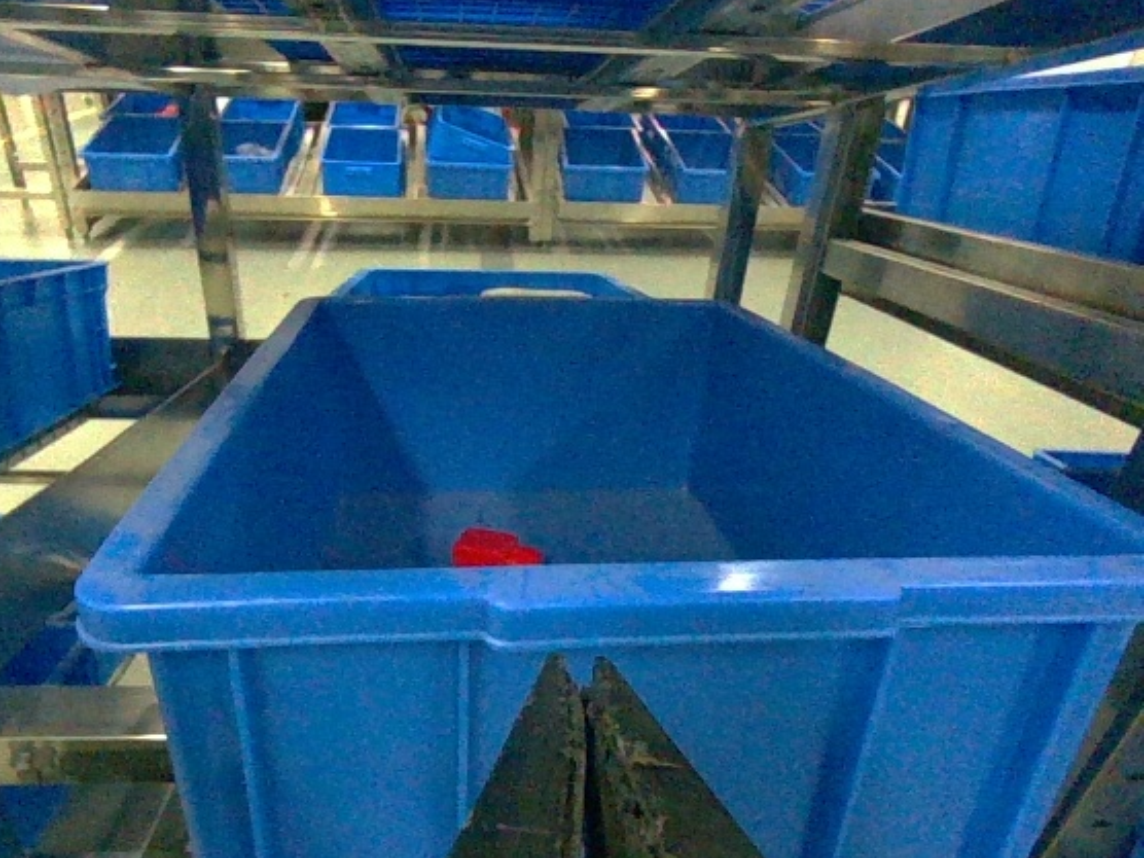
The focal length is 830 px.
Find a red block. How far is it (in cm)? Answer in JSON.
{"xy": [492, 546], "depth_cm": 56.6}
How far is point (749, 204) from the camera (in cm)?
102.7
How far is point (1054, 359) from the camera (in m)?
0.636
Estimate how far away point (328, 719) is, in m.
0.251
